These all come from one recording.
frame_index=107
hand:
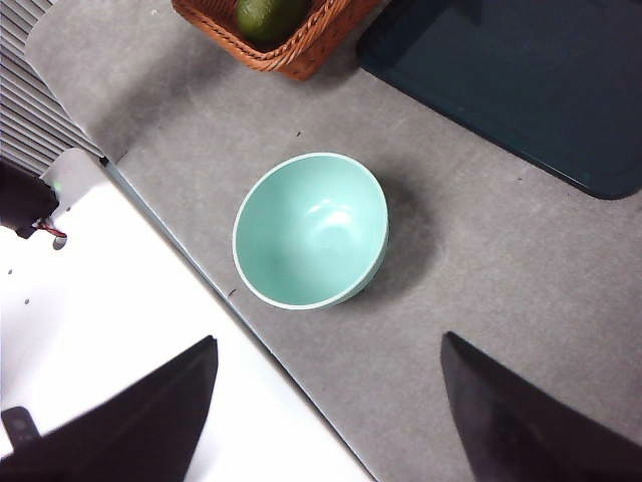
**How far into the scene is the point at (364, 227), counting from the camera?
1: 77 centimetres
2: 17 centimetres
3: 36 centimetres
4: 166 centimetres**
3

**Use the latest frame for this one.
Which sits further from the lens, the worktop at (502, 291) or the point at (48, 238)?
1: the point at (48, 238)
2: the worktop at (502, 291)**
1

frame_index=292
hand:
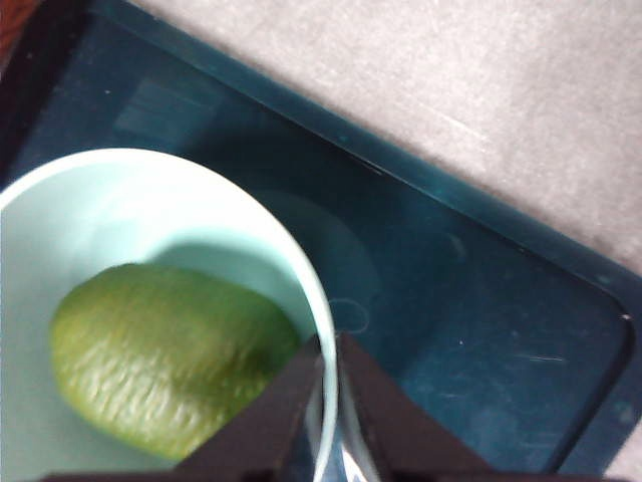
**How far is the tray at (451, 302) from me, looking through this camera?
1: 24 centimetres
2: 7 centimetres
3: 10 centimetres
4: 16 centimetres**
4

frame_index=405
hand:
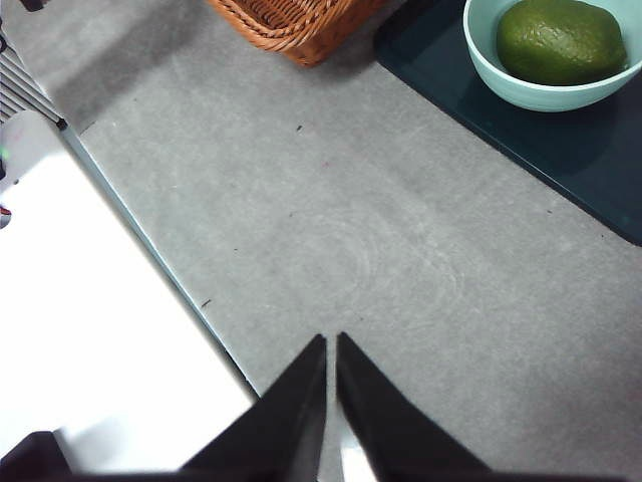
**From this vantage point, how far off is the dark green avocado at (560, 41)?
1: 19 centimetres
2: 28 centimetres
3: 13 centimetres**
2

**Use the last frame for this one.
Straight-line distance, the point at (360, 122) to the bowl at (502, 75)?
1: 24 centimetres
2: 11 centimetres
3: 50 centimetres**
2

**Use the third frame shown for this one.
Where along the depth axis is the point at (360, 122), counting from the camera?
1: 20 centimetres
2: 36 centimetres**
2

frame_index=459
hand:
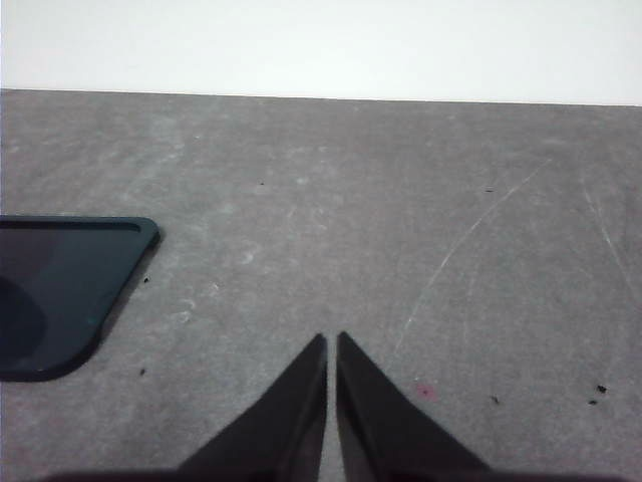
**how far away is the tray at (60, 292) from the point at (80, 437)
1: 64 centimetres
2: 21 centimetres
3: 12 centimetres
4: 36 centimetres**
3

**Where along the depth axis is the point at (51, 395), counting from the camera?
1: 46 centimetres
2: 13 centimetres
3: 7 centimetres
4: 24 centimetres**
4

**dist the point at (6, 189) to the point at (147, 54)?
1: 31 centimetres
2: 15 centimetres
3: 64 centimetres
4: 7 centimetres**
1

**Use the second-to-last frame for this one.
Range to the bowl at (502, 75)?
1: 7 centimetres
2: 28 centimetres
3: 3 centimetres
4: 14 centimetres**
2

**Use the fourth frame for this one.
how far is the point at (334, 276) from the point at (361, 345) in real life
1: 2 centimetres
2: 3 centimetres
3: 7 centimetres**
3

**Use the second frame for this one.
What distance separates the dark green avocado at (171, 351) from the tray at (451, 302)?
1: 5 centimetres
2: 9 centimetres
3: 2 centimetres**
2

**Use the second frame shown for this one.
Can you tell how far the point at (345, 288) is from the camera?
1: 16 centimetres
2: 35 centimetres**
1

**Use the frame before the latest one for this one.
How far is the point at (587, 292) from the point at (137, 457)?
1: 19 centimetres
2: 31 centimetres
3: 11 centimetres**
2

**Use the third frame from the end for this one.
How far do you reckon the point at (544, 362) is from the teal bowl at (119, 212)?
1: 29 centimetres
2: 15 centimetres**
2

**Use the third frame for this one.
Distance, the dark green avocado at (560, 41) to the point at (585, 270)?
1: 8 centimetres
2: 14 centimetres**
2

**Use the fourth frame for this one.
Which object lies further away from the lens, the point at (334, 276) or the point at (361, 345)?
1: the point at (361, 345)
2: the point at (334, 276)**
2

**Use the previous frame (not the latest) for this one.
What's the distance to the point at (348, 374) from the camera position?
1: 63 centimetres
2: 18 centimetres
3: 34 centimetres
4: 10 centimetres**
4

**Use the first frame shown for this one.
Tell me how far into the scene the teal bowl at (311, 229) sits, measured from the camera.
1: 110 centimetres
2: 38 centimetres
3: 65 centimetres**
2

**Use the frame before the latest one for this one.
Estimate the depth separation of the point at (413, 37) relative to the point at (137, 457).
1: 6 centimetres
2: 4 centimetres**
1

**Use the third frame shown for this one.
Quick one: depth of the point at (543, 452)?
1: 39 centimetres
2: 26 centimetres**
2

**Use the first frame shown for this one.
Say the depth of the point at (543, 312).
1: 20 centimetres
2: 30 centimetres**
2

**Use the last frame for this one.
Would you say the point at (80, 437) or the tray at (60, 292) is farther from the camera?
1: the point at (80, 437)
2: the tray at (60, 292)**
2

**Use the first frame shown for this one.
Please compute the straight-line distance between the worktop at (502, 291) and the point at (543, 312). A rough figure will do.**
3 centimetres

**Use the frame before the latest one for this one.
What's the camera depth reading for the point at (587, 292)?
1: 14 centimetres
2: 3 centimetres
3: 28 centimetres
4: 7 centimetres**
3

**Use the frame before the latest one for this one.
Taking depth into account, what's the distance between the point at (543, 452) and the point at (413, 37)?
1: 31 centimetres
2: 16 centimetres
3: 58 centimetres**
1

